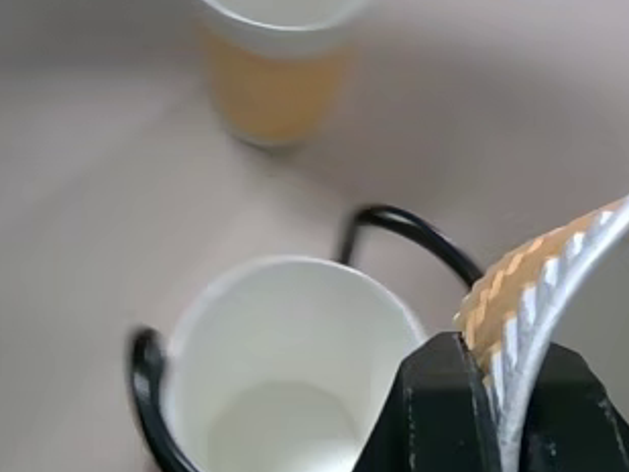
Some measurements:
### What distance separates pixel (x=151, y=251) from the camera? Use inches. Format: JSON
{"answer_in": 12.9}

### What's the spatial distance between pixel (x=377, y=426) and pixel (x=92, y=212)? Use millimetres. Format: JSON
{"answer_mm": 276}

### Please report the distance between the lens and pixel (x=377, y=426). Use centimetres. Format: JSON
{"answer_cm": 7.2}

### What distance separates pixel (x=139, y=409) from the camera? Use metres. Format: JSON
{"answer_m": 0.186}

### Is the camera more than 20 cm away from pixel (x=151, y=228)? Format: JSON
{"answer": true}

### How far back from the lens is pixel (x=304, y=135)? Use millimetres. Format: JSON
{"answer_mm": 353}

